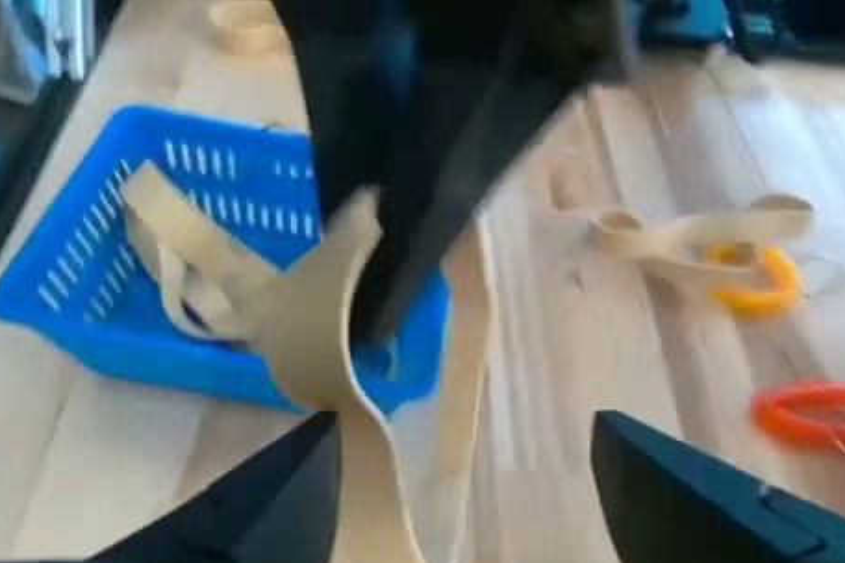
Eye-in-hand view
How far does the slotted glossy plastic basket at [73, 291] sit to either side of the jaws, in centimeters? Leave out the unit. Count right as positive.
-14.7

find the forward offset of the slotted glossy plastic basket from the fingertips along the approach axis
(Unit: centimeters) Leave out the unit.
12.8

